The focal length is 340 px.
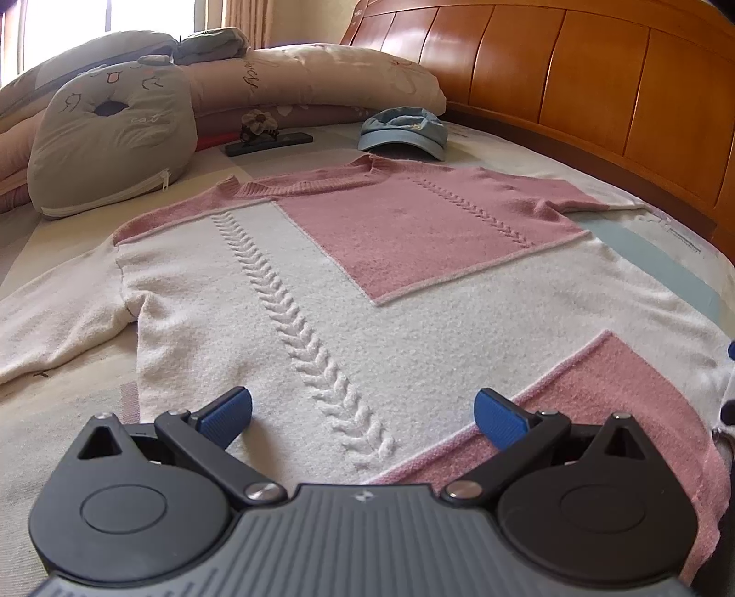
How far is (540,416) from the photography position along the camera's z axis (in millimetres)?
97

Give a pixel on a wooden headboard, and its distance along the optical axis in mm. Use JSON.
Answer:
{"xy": [574, 87], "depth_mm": 606}

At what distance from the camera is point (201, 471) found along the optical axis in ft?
0.225

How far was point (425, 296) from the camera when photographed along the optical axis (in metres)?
0.224

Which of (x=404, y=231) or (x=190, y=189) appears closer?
(x=404, y=231)

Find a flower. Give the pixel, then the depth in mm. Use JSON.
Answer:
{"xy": [267, 138], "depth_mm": 566}

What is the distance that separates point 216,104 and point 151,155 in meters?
0.276

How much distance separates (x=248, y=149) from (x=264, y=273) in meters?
0.411

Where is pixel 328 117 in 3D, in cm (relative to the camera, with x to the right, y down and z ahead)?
(-8.9, -47.5, 74.9)

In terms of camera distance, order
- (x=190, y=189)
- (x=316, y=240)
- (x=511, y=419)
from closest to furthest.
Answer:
(x=511, y=419) < (x=316, y=240) < (x=190, y=189)

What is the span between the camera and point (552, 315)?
21.7 cm

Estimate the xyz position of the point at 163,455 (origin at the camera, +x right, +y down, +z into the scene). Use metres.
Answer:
(-0.061, 0.045, 0.085)

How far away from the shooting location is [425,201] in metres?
0.359

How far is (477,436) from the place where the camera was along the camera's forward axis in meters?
0.145

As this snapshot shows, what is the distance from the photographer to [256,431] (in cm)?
14.3

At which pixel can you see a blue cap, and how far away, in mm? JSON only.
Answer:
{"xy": [404, 133], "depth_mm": 530}

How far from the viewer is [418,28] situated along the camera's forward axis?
3.144ft

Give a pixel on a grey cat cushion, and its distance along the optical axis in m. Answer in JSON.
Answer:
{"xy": [115, 133], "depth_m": 0.360}

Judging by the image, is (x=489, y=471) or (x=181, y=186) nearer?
(x=489, y=471)

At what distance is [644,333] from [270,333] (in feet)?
0.921

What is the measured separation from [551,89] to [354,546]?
100.4 centimetres
